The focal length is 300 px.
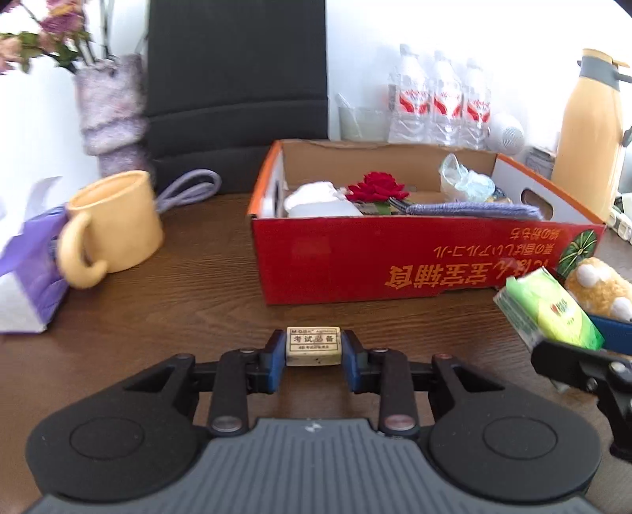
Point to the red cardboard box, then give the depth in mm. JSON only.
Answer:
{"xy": [356, 260], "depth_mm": 190}

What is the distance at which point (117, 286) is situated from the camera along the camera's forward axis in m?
0.234

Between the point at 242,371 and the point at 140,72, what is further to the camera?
the point at 140,72

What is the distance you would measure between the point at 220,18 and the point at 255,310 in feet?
1.220

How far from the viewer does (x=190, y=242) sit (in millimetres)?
296

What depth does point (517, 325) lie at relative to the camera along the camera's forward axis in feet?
0.417

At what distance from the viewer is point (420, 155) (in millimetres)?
371

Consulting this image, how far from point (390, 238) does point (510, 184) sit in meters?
0.300

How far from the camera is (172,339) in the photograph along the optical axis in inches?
7.38

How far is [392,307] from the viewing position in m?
0.212

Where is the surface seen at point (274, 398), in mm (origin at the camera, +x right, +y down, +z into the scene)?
(-22, 75, 154)

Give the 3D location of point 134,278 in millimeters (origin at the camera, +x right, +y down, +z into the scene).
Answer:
(-171, 13, 244)

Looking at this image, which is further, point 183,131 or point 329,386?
point 183,131

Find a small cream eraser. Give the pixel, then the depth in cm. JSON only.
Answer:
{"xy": [313, 345], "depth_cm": 13.6}

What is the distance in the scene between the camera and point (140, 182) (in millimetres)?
244

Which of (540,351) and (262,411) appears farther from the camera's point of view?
(262,411)

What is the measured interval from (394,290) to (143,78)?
468 mm

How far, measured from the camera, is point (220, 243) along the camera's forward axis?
29.1 cm

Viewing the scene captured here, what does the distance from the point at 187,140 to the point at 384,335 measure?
1.190 feet

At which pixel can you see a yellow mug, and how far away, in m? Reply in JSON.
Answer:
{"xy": [119, 225], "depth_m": 0.233}

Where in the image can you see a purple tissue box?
(27, 276)
